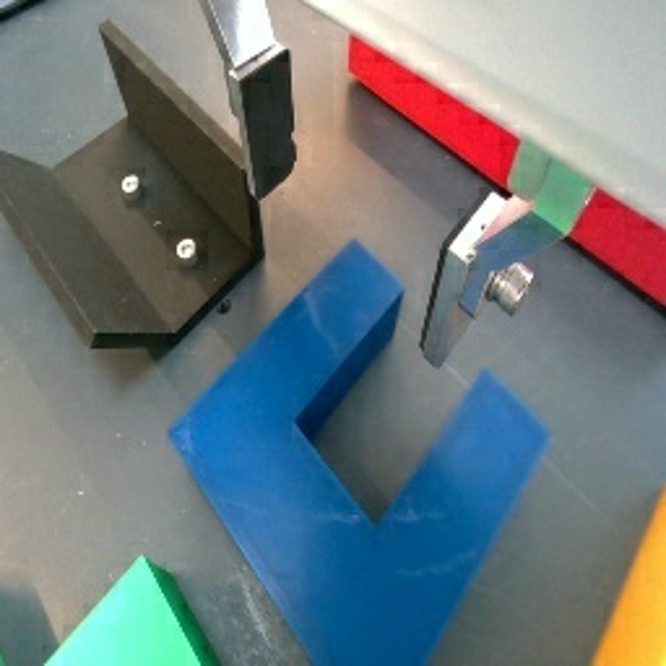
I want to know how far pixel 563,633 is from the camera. ~14.9 cm
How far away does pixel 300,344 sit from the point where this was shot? ~16.1 cm
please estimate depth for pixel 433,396 ~18.6 cm
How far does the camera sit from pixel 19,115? ~26.0 cm
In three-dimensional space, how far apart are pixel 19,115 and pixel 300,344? ~23.9 cm
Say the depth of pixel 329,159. ~24.7 cm
